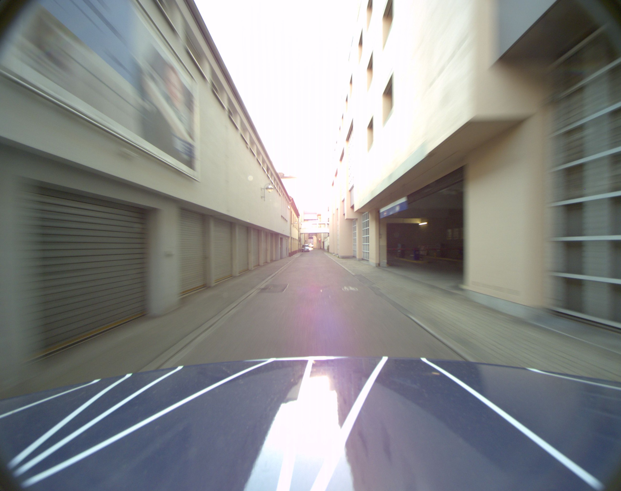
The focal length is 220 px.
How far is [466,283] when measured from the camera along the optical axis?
5.33 meters

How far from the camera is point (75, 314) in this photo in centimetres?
337

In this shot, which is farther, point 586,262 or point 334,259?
point 334,259

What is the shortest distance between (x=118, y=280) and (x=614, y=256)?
799 centimetres

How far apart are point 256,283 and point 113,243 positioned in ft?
19.8

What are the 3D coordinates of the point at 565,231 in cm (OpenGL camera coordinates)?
(425, 28, -365)

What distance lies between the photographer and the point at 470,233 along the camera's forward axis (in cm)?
524

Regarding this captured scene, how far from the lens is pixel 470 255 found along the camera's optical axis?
17.2 feet

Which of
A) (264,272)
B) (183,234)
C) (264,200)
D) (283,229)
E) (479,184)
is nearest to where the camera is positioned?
(479,184)

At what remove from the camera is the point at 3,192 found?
2335 millimetres

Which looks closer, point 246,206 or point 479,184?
point 479,184

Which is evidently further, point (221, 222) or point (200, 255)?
point (221, 222)

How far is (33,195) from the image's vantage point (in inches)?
103

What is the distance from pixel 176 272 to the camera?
5306 mm

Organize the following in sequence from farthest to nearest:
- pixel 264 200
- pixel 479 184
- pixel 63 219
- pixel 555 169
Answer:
1. pixel 264 200
2. pixel 479 184
3. pixel 555 169
4. pixel 63 219

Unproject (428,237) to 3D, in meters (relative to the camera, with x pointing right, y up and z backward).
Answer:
(11.77, 1.06, -22.06)

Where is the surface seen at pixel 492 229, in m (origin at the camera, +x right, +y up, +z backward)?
(3.82, 0.39, -4.61)

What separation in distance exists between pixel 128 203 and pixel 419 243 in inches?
987

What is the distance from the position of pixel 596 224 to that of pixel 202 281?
934 centimetres

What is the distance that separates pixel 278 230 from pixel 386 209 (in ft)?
36.8

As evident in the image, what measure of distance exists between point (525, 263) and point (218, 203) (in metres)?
7.88

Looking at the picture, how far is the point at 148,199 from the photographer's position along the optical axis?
435 centimetres

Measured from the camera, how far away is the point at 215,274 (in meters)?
8.76
